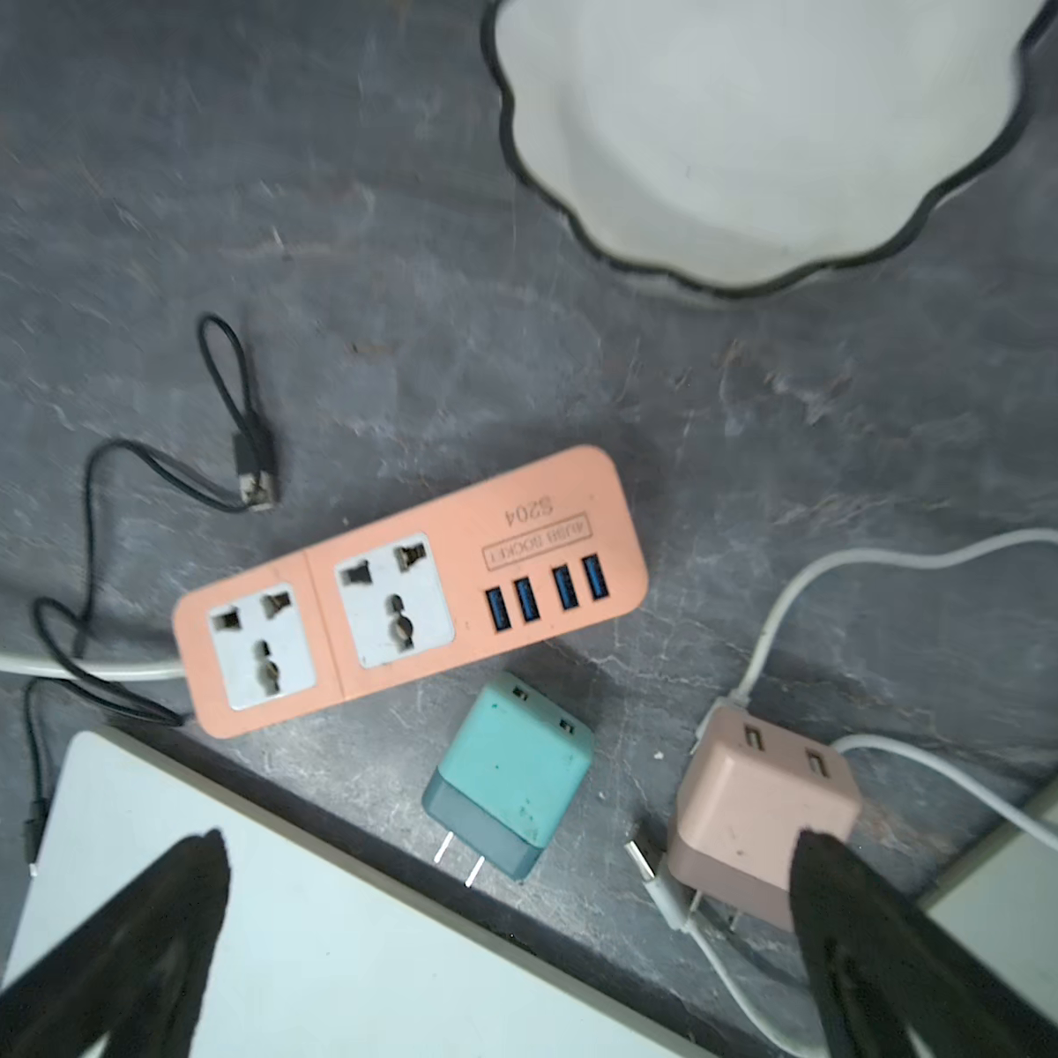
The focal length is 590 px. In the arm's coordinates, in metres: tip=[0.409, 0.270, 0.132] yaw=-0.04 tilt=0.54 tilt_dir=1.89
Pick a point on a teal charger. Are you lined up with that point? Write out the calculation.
Teal charger: pixel (510, 770)
Where the gripper would land: (581, 697)
Offset right in the picture: about -0.019 m
Offset up in the picture: about -0.017 m
Picture right, in the arm's axes = (cos(yaw), sin(yaw)) = (cos(-0.04), sin(-0.04)) = (0.999, -0.040)
Picture up, in the arm's axes = (-sin(yaw), cos(yaw)) = (0.040, 0.999)
Move = offset right * picture right + offset up * picture up = -0.019 * (0.999, -0.040) + (-0.017) * (0.040, 0.999) = (-0.020, -0.016) m
Goal = tip + move = (0.409, 0.270) + (-0.020, -0.016) = (0.389, 0.254) m
Length of the move = sqrt((-0.020)^2 + (-0.016)^2) = 0.026 m
Lined up (within 0.02 m)? 0.026 >= 0.02, so no
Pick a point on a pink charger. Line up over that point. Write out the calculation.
Pink charger: pixel (753, 805)
Where the gripper would land: (581, 697)
Offset right in the picture: about 0.052 m
Offset up in the picture: about -0.019 m
Picture right, in the arm's axes = (cos(yaw), sin(yaw)) = (cos(-0.04), sin(-0.04)) = (0.999, -0.040)
Picture up, in the arm's axes = (-sin(yaw), cos(yaw)) = (0.040, 0.999)
Move = offset right * picture right + offset up * picture up = 0.052 * (0.999, -0.040) + (-0.019) * (0.040, 0.999) = (0.051, -0.021) m
Goal = tip + move = (0.409, 0.270) + (0.051, -0.021) = (0.460, 0.249) m
Length of the move = sqrt(0.051^2 + (-0.021)^2) = 0.055 m
Lined up already (within 0.02 m)? 0.055 >= 0.02, so no
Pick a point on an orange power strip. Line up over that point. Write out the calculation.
Orange power strip: pixel (413, 592)
Where the gripper would land: (581, 697)
Offset right in the picture: about -0.050 m
Offset up in the picture: about 0.035 m
Picture right, in the arm's axes = (cos(yaw), sin(yaw)) = (cos(-0.04), sin(-0.04)) = (0.999, -0.040)
Picture up, in the arm's axes = (-sin(yaw), cos(yaw)) = (0.040, 0.999)
Move = offset right * picture right + offset up * picture up = -0.050 * (0.999, -0.040) + 0.035 * (0.040, 0.999) = (-0.049, 0.037) m
Goal = tip + move = (0.409, 0.270) + (-0.049, 0.037) = (0.360, 0.307) m
Length of the move = sqrt((-0.049)^2 + 0.037^2) = 0.061 m
Lined up already (within 0.02 m)? 0.061 >= 0.02, so no
